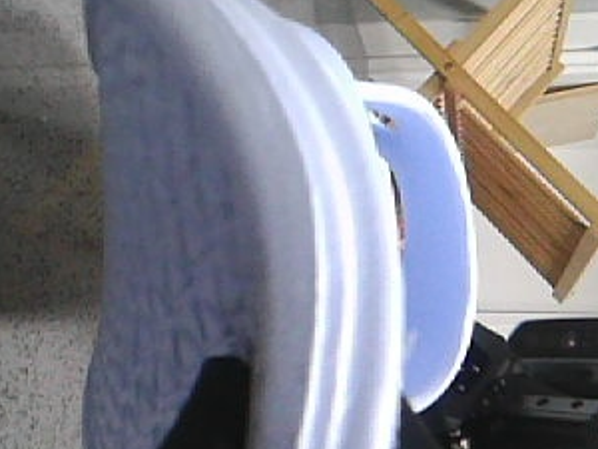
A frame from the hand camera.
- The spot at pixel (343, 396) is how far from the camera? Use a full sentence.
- Measured from the camera, the spot at pixel (343, 396) is 8.9 cm away.
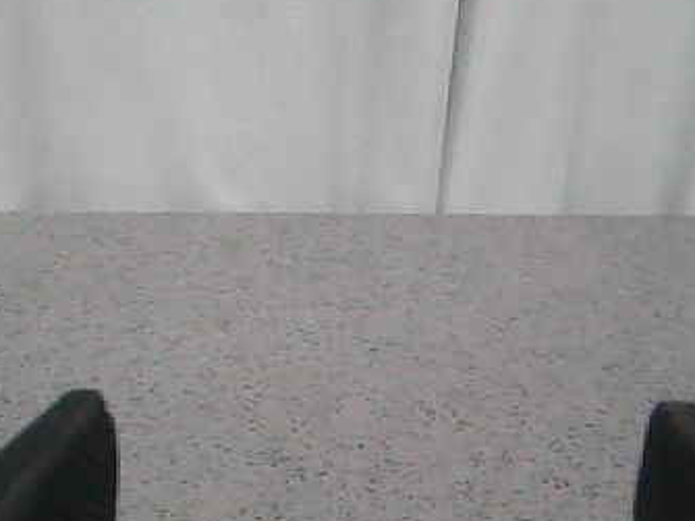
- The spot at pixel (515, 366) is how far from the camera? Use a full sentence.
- Measured from the camera, the spot at pixel (515, 366) is 52.0 cm away.
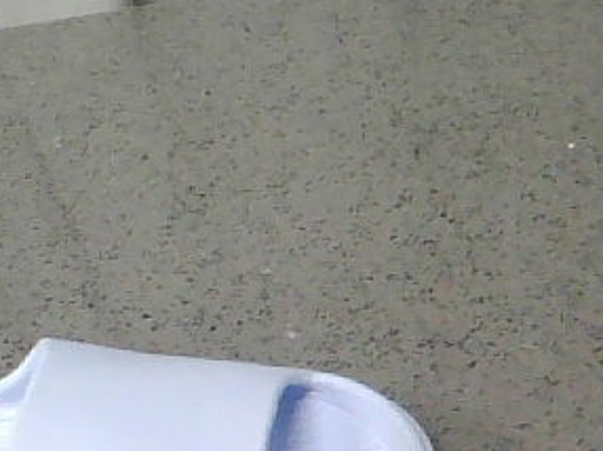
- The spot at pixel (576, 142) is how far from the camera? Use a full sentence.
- Measured from the camera, the spot at pixel (576, 142) is 44.3 cm away.
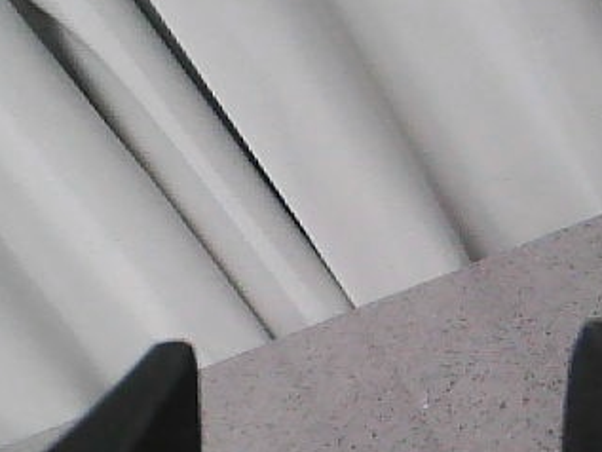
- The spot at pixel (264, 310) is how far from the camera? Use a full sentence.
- Measured from the camera, the spot at pixel (264, 310) is 72.8 cm away.
